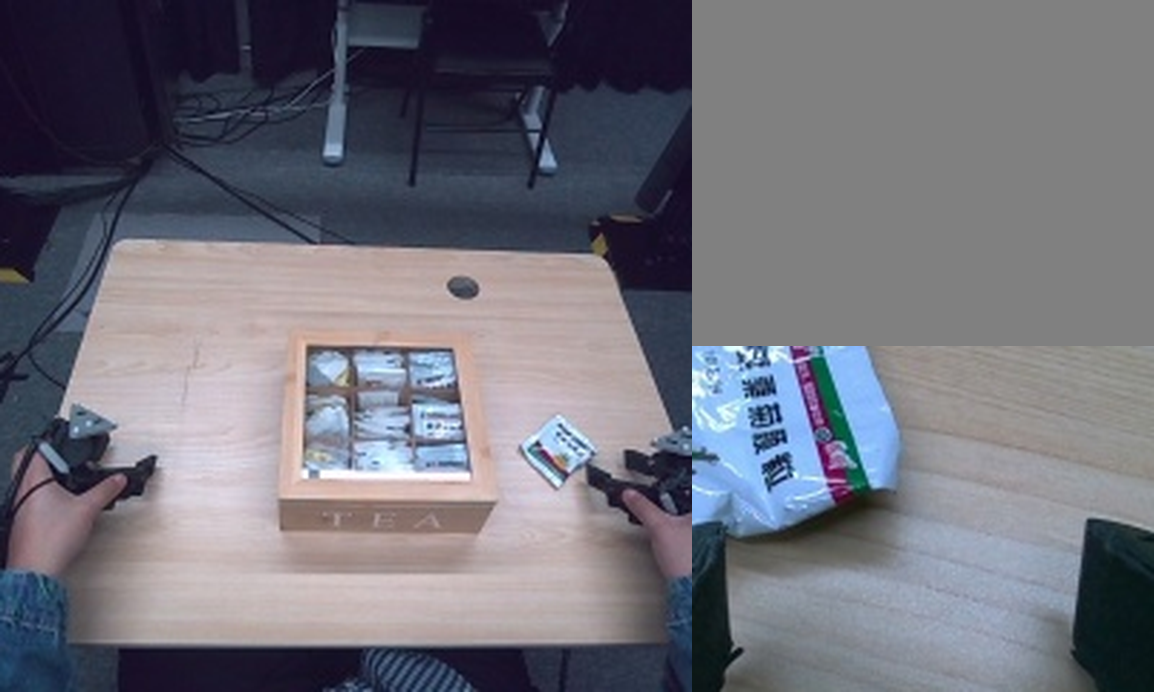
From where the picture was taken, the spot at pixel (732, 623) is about 10.9 cm away.
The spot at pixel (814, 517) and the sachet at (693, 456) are 2.7 cm apart.
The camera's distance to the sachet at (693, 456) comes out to 11.5 cm.
